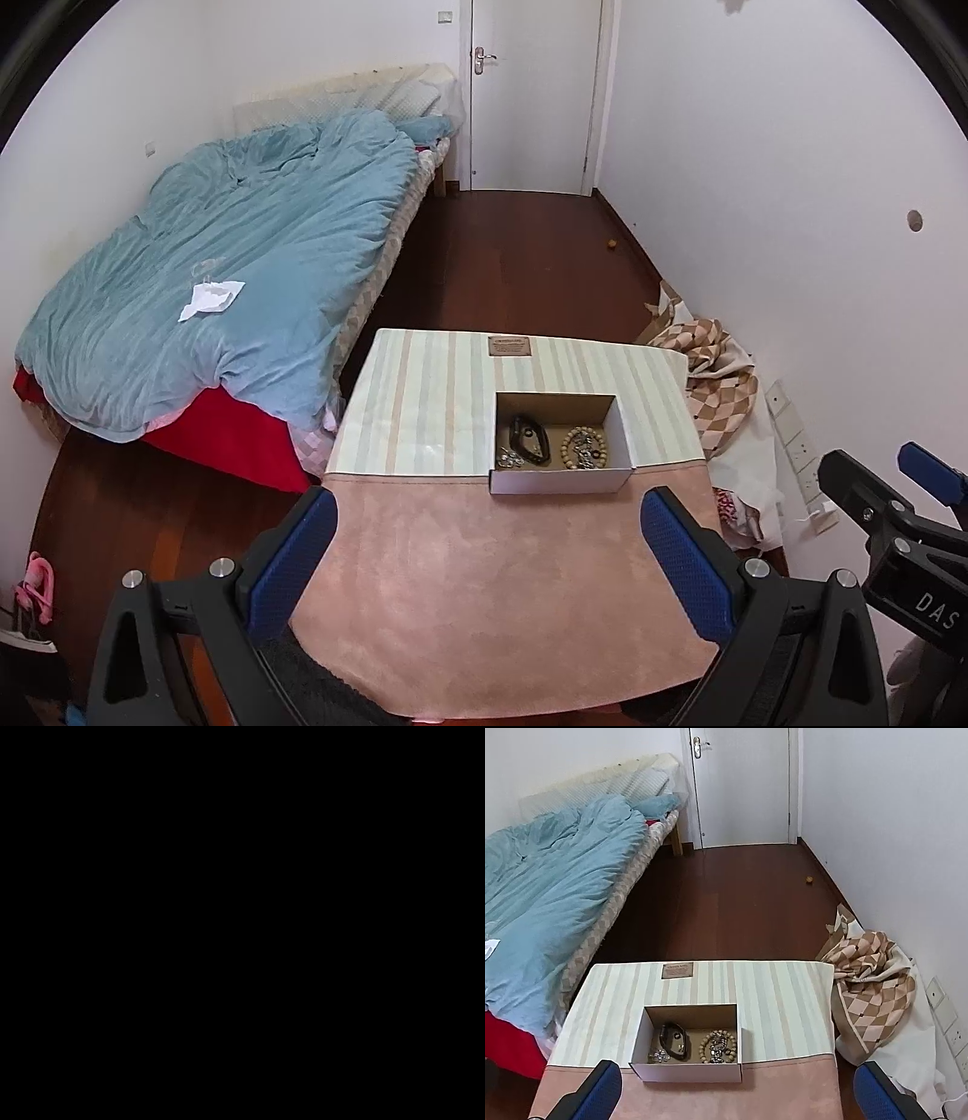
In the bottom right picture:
### Find the distance between the open cardboard box near (687,1073) and the camera. [cm]
41 centimeters from the camera.

### What's the distance from my viewpoint to the spot at (920,814)? [cm]
Around 78 centimeters.

### Does the gap between the lens and the spot at (652,1084) exceed 100 centimeters? (yes/no)
no

### Estimate the camera's range to the spot at (577,973). [cm]
75 centimeters or so.

### Which one is closer up, the spot at (904,889) or the spot at (796,782)?
It looks like the spot at (904,889) is nearer.

### Find the distance between the spot at (906,921) and the camera. [cm]
Close to 94 centimeters.

### Estimate, in the real 3D scene, the distance from the spot at (796,782) to the open cardboard box near (687,1073). [cm]
I get 245 centimeters.

### Along the viewing direction, how far away is the spot at (961,1047)? [cm]
The depth is 57 centimeters.

